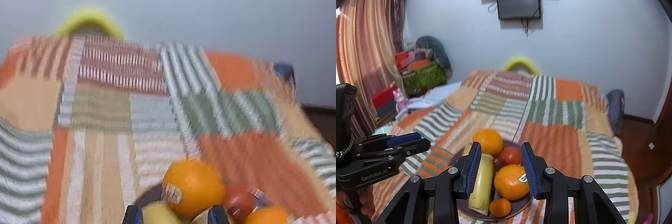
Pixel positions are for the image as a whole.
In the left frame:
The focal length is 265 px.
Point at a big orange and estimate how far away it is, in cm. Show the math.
Pixel: (192, 187)
Opposite edges: (177, 161), (203, 210)
Span in the image = √((203 - 177)² + (210 - 161)²) = 55 px
Physical span ≈ 5.3 cm
Depth = focal length × physical span / span in the image = 265 × 5.3 / 55 = 25.5 cm
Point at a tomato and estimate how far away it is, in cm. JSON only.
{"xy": [239, 200], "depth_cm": 27.1}
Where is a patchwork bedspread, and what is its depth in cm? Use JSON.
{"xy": [13, 170], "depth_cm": 28.0}
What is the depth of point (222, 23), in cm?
130.6
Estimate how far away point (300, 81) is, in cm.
169.3
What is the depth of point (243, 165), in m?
0.381
